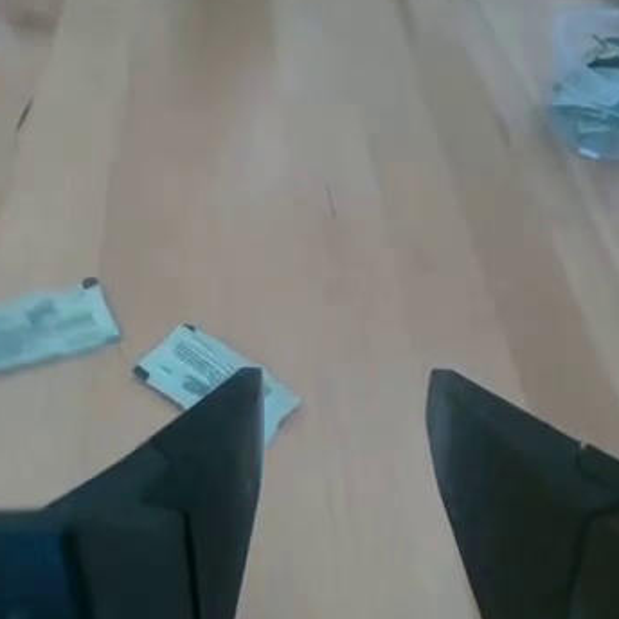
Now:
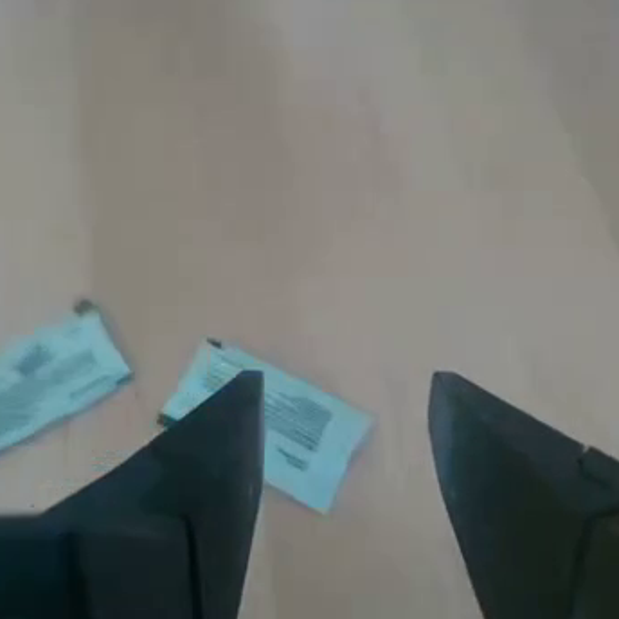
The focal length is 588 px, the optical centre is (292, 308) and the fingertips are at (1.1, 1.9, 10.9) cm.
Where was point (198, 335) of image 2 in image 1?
[178, 318]
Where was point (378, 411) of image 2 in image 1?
[305, 393]
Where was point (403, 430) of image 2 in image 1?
[322, 413]
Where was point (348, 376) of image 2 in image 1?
[286, 367]
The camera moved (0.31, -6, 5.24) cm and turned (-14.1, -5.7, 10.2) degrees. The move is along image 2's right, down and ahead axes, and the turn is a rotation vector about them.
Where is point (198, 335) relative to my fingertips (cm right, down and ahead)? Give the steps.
In image 1: (178, 318)
Lens distortion: small
With the camera's turn undone = (178, 318) rotated by (14.1, 5.7, -10.2) degrees = (226, 188)
Shift in y = 188 - 335 = -147 px
Pixels from centre = 188 - 308 = -120 px
Depth = (focal length * move down - pixels from centre * move ahead) / shift = (588 * (-6) - (-120) * 5.24) / (-147) = (-3528 - (-628.8)) / (-147) = -2899.2 / (-147) = 19.7 cm
Right of the camera = (x - centre x) * depth / focal length = (198 - 292) * 19.7 / 588 = -3.1 cm
Down from the camera = (y - centre y) * depth / focal length = (335 - 308) * 19.7 / 588 = 0.9 cm
From the fingertips = (right, down, depth) - fingertips = (-3.1, 0.9, 19.7) - (1.1, 1.9, 10.9) = (-4.2, -1.0, 8.8) cm
Between the fingers? no
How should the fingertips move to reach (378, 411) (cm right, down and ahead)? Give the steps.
In image 1: (305, 393)
Lens distortion: small
With the camera's turn undone = (305, 393) rotated by (14.1, 5.7, -10.2) degrees = (366, 239)
Shift in y = 239 - 411 = -172 px
Pixels from centre = 239 - 308 = -69 px
Depth = (focal length * move down - pixels from centre * move ahead) / shift = (588 * (-6) - (-69) * 5.24) / (-172) = (-3528 - (-361.56)) / (-172) = -3166.44 / (-172) = 18.4 cm
Right of the camera = (x - centre x) * depth / focal length = (378 - 292) * 18.4 / 588 = 2.7 cm
Down from the camera = (y - centre y) * depth / focal length = (411 - 308) * 18.4 / 588 = 3.2 cm
From the fingertips = (right, down, depth) - fingertips = (2.7, 3.2, 18.4) - (1.1, 1.9, 10.9) = (1.6, 1.3, 7.5) cm
Between the fingers? no
